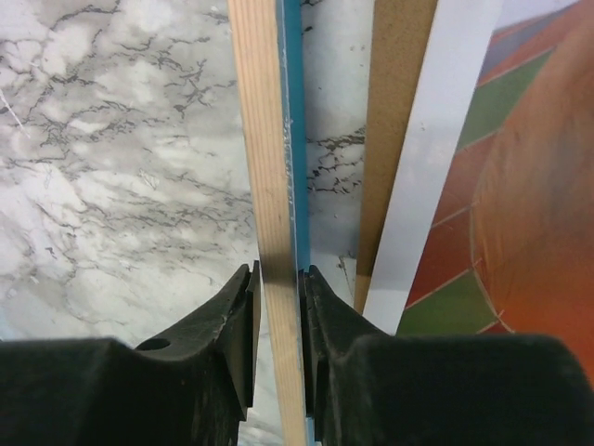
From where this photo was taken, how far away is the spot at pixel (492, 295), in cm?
I'd estimate 14.0cm.
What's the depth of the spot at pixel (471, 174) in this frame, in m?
Depth: 0.120m.
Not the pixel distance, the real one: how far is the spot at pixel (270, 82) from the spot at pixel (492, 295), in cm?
Just about 11.3cm.
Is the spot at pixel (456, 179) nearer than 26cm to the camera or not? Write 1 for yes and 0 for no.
1
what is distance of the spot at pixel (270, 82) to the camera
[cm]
Depth: 10.8cm.
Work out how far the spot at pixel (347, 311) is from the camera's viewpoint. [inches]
It's roughly 3.7in from the lens.
